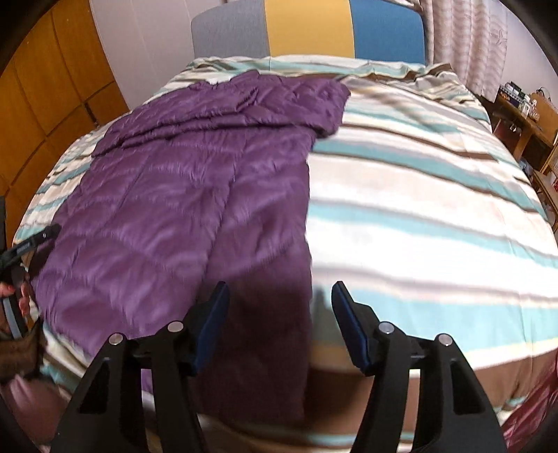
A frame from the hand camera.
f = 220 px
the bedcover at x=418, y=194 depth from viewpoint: 0.187 meters.
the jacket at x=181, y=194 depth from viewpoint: 0.197 meters.
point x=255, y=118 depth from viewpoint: 0.250 meters.
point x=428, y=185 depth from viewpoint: 0.194 meters.
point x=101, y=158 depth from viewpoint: 0.296 meters.
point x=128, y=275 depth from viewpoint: 0.139 meters.
